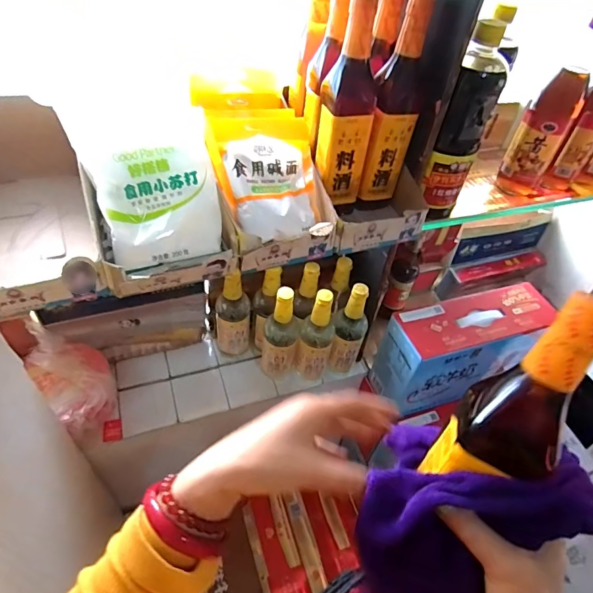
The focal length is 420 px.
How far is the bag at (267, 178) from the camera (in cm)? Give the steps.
Opposite edges: (264, 116), (263, 242)
Physical size ≈ 15.8 cm
Size in the image = √((264 - 263)² + (242 - 116)²) = 126 px
Distance = focal length × physical size / size in the image = 420 × 15.8 / 126 = 52.7 cm
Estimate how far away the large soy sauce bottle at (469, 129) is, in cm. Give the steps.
Opposite edges: (499, 19), (432, 217)
Physical size ≈ 27.3 cm
Size in the image = √((499 - 432)² + (217 - 19)²) = 209 px
Distance = focal length × physical size / size in the image = 420 × 27.3 / 209 = 54.9 cm
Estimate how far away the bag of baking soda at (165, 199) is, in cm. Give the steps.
Opposite edges: (142, 116), (170, 263)
Physical size ≈ 17.2 cm
Size in the image = √((170 - 142)² + (263 - 116)²) = 150 px
Distance = focal length × physical size / size in the image = 420 × 17.2 / 150 = 48.2 cm
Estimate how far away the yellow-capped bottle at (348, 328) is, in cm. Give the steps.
Opposite edges: (355, 283), (344, 373)
Physical size ≈ 17.3 cm
Size in the image = √((355 - 344)² + (373 - 283)²) = 91 px
Distance = focal length × physical size / size in the image = 420 × 17.3 / 91 = 79.8 cm
